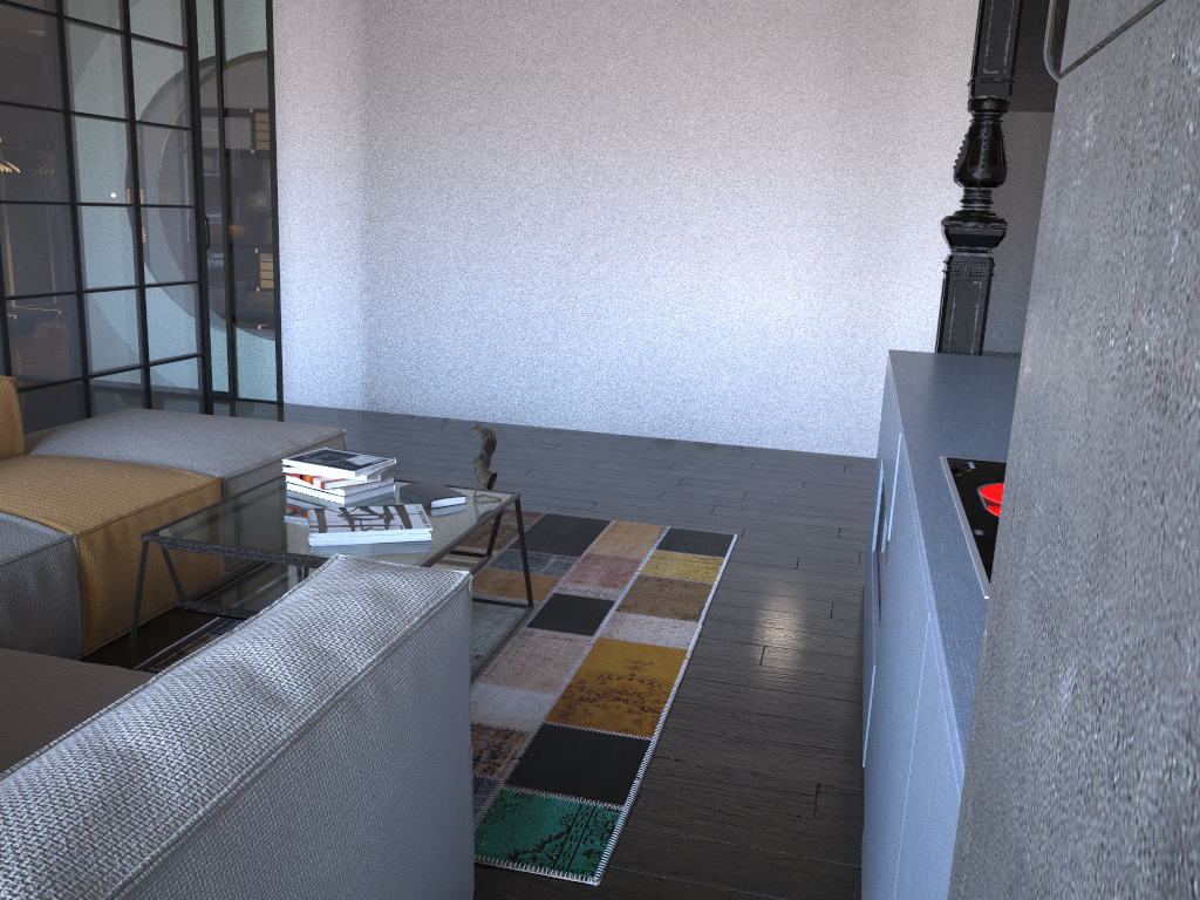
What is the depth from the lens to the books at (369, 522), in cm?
274.4
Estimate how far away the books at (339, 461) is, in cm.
309.7
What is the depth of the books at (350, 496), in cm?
311.8
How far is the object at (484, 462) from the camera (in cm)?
307.0
